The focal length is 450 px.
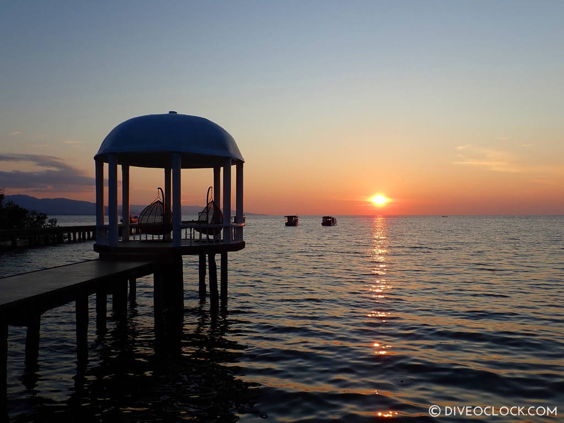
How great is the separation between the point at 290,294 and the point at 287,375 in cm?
1104

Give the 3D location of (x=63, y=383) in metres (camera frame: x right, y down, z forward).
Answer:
(-4.75, 3.73, 9.86)

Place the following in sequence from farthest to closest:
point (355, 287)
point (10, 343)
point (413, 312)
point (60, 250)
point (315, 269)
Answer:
point (60, 250), point (315, 269), point (355, 287), point (413, 312), point (10, 343)

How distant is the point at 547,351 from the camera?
12234 millimetres

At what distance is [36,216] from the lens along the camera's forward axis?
54844 millimetres

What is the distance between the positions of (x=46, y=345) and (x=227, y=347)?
16.7ft

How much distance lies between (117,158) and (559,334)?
15.3 meters

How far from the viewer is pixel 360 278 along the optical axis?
2714 centimetres

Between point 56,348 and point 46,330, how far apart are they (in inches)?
93.8

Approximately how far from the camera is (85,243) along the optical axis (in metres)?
56.0

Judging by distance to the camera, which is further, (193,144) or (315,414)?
(193,144)

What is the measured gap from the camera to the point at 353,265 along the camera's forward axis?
34906 mm

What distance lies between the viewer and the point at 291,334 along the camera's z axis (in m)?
14.1

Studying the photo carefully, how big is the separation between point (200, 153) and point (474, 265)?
26340 millimetres

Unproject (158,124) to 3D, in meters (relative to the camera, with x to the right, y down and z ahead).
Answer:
(-4.09, -2.87, 15.03)

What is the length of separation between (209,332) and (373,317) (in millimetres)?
5988

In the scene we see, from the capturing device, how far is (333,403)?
888cm

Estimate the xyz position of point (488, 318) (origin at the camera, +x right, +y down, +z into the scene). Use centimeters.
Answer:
(744, 384, 1638)

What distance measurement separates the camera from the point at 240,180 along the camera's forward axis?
689 inches

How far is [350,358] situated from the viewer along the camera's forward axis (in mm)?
11641

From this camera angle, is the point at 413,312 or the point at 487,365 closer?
the point at 487,365

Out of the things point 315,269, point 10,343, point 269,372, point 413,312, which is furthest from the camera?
point 315,269

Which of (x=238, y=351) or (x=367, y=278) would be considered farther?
(x=367, y=278)
